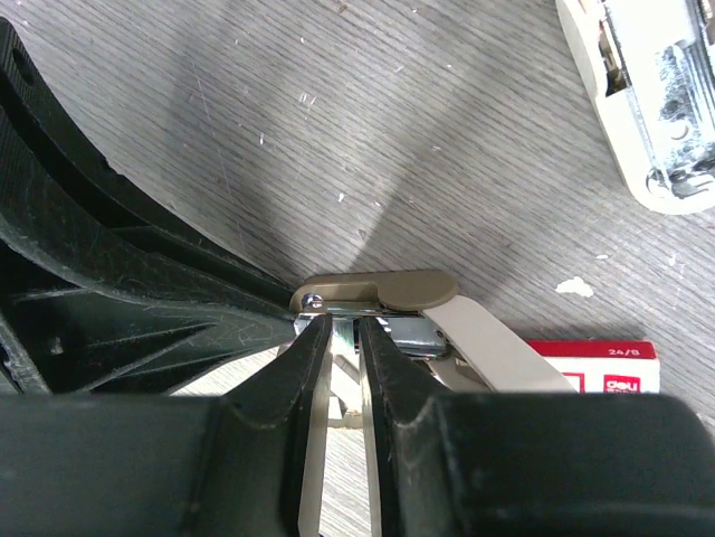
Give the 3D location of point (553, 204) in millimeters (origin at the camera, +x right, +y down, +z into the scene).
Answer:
(61, -21, 133)

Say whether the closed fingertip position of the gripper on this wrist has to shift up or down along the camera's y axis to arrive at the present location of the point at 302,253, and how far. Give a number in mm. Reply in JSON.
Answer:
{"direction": "up", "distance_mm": 26}

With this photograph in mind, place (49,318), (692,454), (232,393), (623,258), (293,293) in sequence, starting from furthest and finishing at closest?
(293,293) → (623,258) → (49,318) → (232,393) → (692,454)

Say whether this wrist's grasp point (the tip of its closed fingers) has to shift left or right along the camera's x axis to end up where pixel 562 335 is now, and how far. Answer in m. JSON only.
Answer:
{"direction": "right", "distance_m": 0.074}

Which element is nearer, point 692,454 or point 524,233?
point 692,454

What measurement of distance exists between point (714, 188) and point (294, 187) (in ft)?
0.40

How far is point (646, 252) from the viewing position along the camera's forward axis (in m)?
0.13

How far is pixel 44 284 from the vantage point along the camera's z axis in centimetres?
9.5

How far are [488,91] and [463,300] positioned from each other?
63mm

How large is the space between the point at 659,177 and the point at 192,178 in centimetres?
15.4

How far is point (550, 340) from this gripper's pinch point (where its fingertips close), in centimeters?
7.1

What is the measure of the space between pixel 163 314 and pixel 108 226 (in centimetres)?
2.9

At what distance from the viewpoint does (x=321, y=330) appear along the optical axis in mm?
127

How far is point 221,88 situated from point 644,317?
0.521ft

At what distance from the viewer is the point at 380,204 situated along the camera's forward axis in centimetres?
15.1

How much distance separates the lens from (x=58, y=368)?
11.4cm

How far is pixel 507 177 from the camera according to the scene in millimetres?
134

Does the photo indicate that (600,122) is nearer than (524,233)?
Yes

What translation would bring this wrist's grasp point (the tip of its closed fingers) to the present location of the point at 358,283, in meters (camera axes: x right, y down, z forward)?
(0.005, -0.014, 0.010)

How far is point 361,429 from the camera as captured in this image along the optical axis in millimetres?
197

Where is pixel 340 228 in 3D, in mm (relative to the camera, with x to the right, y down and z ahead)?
(-4, -16, 159)

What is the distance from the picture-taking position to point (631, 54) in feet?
0.32

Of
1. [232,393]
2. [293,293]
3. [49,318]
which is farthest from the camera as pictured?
[293,293]

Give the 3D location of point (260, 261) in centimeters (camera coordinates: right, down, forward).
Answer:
(-3.6, -0.5, 17.6)

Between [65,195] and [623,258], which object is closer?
[65,195]

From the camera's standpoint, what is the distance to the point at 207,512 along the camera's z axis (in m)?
0.04

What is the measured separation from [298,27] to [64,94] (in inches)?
4.15
